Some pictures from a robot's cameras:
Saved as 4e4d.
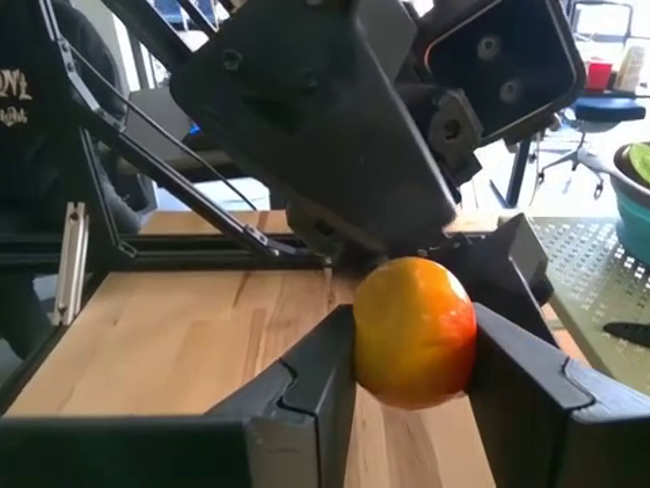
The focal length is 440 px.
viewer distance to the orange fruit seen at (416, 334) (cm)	8.0
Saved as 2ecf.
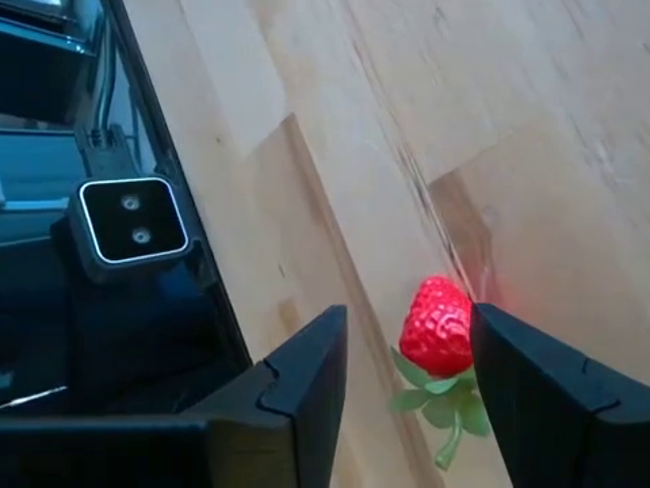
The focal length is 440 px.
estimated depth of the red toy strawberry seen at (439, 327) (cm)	12.1
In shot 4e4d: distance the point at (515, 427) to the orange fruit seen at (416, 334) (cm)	2.3
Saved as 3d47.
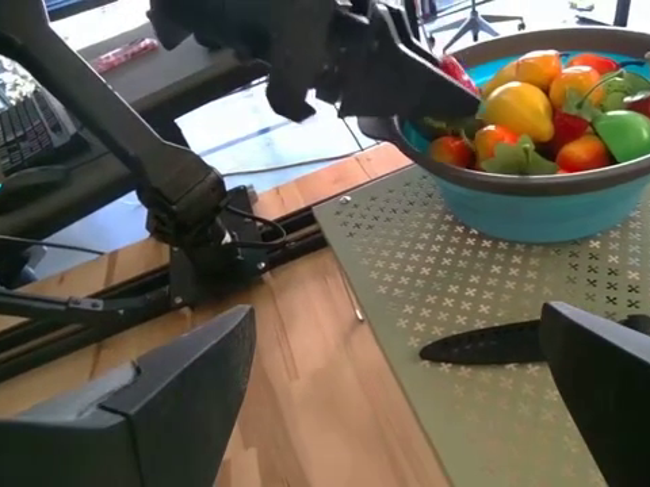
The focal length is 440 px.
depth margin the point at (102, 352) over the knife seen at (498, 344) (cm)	31.7
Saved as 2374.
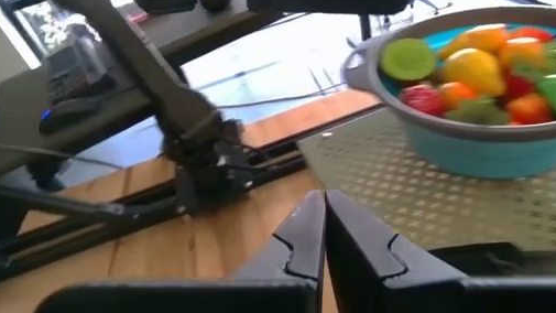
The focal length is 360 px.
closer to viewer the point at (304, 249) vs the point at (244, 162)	point at (304, 249)
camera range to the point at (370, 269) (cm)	6.3
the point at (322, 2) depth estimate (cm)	18.3
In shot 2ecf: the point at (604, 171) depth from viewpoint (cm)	10.5
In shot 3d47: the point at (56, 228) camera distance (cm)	74.7
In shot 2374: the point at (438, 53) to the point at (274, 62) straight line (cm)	262.1
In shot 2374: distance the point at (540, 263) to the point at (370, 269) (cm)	22.4
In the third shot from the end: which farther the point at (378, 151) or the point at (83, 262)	point at (83, 262)
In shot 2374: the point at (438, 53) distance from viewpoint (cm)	33.6
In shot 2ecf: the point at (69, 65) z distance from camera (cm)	242.5
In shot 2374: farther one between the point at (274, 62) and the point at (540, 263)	point at (274, 62)
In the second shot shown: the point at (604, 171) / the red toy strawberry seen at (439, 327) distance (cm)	6.0
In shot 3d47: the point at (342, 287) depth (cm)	51.6
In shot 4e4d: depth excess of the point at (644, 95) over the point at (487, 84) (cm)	179.4
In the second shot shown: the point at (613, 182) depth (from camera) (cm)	10.4
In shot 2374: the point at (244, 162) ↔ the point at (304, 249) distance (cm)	52.4
